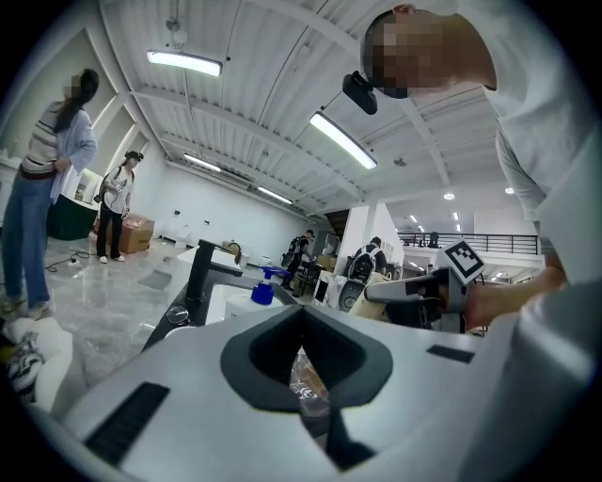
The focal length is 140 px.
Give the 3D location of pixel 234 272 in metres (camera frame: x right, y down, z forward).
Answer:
(-0.205, 0.103, 0.405)

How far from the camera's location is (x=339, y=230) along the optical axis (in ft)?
14.715

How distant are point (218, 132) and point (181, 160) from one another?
2.236 m

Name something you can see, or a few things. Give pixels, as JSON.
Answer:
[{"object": "clear wrapper", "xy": [306, 377]}]

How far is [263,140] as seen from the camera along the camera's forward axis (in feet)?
7.166

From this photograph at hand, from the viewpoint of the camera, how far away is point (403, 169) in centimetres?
208.0

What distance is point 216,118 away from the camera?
172.5cm

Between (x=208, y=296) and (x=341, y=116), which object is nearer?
(x=208, y=296)

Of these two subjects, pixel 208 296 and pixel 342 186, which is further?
pixel 342 186

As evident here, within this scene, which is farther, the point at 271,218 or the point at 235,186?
the point at 271,218

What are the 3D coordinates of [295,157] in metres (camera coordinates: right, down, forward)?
(-0.110, -1.548, 2.492)

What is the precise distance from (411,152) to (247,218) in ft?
14.266

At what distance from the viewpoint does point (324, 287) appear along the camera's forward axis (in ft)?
9.140

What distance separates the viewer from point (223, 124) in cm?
210.3

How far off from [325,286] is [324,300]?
28.4 centimetres

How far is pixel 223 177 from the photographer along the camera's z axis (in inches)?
149.56

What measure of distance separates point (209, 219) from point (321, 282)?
3.634 metres

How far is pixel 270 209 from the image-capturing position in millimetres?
4607
